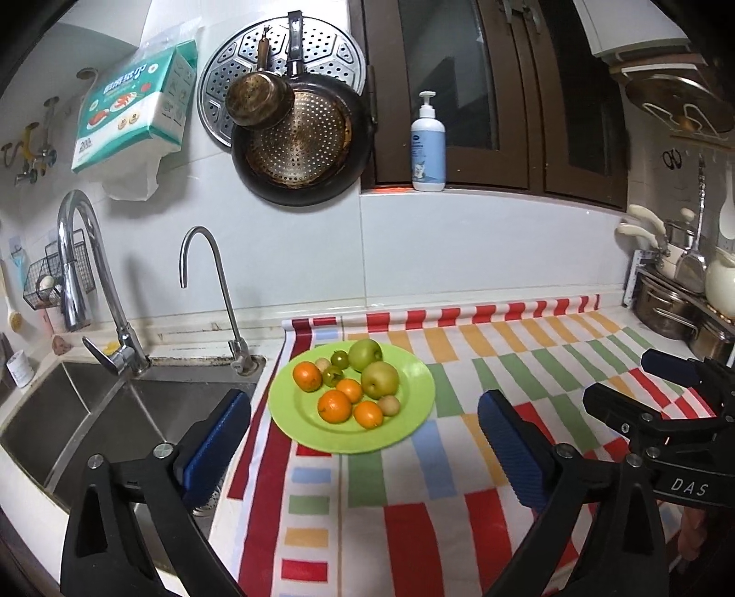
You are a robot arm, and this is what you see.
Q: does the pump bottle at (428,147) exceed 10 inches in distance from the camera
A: yes
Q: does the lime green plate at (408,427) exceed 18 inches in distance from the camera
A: no
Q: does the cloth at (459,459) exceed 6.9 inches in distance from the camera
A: yes
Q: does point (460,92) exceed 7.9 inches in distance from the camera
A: yes
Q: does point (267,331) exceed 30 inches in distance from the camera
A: no
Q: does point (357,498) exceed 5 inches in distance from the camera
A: yes
